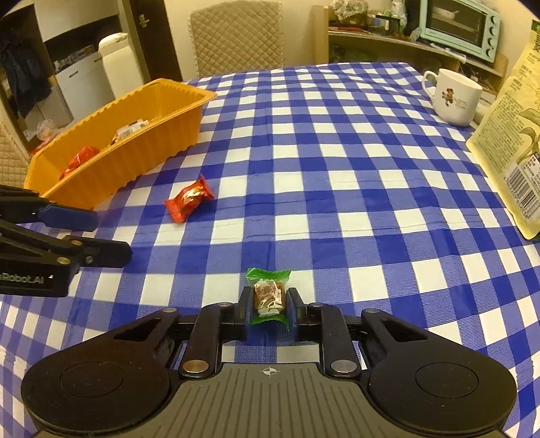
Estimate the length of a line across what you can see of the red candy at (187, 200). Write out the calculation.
Real size ≈ 4.5 cm
Edge pixels: (170, 214), (208, 186)
Size in pixels = √((208 − 170)² + (214 − 186)²) = 47 px
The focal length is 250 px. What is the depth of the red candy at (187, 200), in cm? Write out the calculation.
Depth = focal length × real size ÷ size in pixels = 250 × 4.5 ÷ 47 = 23.9 cm
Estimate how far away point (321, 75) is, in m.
0.44
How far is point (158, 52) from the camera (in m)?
2.23
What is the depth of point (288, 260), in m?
0.19
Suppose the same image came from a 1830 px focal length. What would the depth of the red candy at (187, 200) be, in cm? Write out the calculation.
Depth = focal length × real size ÷ size in pixels = 1830 × 4.5 ÷ 47 = 175.2 cm
